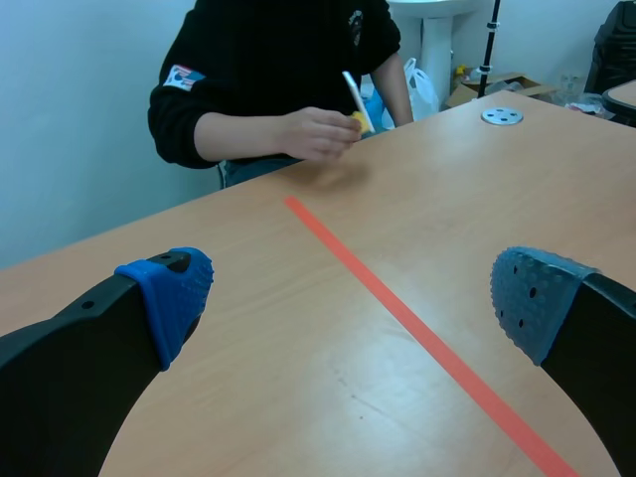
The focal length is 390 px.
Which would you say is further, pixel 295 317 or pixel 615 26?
pixel 615 26

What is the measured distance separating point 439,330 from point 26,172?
87.5 centimetres

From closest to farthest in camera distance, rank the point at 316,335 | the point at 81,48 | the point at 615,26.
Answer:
1. the point at 316,335
2. the point at 81,48
3. the point at 615,26

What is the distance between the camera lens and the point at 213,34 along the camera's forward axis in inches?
27.84

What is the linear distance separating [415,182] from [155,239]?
1.300ft

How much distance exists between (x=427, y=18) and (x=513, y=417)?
2446 millimetres

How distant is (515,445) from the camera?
0.992ft

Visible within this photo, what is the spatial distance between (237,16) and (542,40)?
2.37m

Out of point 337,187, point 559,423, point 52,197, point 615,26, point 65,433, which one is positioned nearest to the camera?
point 65,433

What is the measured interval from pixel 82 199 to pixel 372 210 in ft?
2.35

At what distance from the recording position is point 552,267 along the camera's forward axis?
91 mm

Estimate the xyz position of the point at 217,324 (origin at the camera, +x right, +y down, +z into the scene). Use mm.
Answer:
(-113, 85, 424)

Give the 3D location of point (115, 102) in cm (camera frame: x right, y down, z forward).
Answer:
(-46.3, -32.3, 87.2)

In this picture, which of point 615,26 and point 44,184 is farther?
point 615,26

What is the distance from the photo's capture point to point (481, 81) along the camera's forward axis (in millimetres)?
1733

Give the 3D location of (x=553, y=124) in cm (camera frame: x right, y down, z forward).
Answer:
(42.4, -22.3, 70.8)

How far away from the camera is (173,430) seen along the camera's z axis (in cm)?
33.7

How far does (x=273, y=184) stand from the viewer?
2.104 feet

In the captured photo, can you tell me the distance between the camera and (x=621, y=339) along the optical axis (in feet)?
0.25

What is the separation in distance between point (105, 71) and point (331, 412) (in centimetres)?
86.2

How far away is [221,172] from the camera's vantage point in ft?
3.60

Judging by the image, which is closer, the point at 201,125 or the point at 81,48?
the point at 201,125

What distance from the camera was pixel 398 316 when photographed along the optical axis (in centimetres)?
40.9
